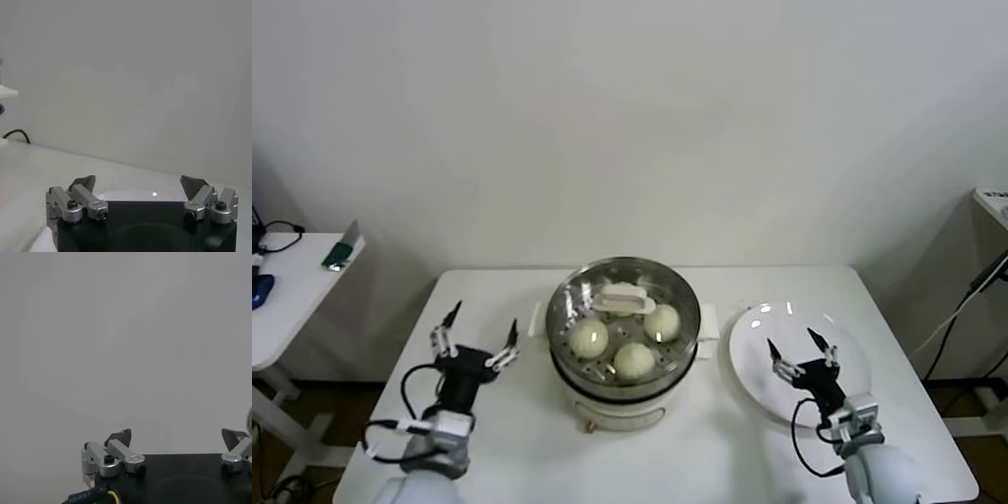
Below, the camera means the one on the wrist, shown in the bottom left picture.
For this image, determine the depth of the spot at (59, 382). (in mm)
635 mm
In this photo, does the spot at (10, 307) lie less than 900 mm from the point the shot was taken from?
yep
Where along the depth axis is the spot at (44, 446), counting from the camera? (in mm)
658 mm
Camera distance of the spot at (123, 395)? (in mm)
610 mm
